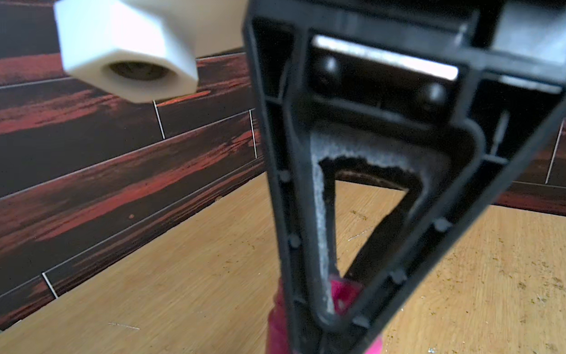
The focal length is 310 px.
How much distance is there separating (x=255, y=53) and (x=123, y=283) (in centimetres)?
49.0

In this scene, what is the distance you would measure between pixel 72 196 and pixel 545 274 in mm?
654

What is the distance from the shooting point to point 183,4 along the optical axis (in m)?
0.097

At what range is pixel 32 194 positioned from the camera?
0.436 metres

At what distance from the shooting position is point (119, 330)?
0.385 metres

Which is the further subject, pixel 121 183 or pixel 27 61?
pixel 121 183

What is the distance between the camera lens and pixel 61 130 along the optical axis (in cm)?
45.4

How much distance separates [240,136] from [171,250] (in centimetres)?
29.4

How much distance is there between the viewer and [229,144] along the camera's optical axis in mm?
701

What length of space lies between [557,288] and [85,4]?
48.9cm

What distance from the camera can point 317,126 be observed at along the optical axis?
0.071m

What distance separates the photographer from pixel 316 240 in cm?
7.1

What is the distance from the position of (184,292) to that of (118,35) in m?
0.393

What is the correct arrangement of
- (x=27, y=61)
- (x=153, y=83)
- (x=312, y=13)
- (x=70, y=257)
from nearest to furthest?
(x=312, y=13)
(x=153, y=83)
(x=27, y=61)
(x=70, y=257)

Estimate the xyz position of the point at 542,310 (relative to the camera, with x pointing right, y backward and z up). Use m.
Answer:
(0.299, -0.304, -0.143)

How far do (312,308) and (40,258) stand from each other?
507 millimetres

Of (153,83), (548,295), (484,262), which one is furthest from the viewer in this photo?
(484,262)

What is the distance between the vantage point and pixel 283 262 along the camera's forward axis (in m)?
0.074

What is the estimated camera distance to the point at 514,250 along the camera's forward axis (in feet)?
1.305

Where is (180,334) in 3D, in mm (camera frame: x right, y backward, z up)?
(-118, -363, -175)

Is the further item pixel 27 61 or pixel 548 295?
pixel 27 61

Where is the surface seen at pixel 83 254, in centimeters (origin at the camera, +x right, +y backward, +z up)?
(-29.3, -49.2, -11.2)

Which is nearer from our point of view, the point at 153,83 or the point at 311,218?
the point at 311,218
